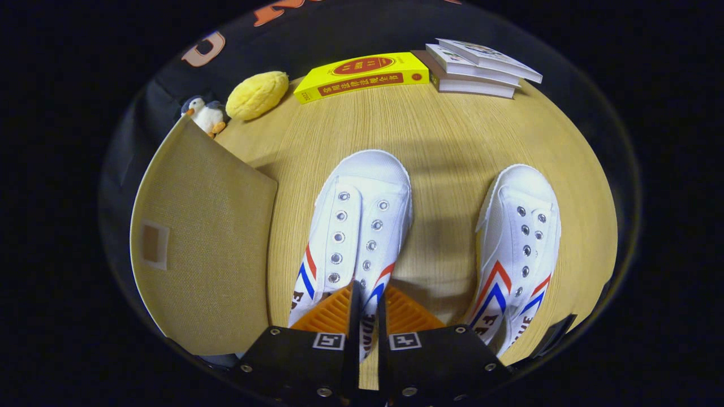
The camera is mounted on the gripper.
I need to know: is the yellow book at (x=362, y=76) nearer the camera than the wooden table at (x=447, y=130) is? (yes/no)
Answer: no
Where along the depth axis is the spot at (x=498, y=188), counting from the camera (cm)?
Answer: approx. 11.9 centimetres
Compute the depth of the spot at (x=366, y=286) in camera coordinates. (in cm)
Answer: approx. 12.1 centimetres
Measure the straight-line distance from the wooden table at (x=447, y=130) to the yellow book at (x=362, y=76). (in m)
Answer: approx. 0.196 metres
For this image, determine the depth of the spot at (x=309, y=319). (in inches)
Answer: approx. 3.4 inches
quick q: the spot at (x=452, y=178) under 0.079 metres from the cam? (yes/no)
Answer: no
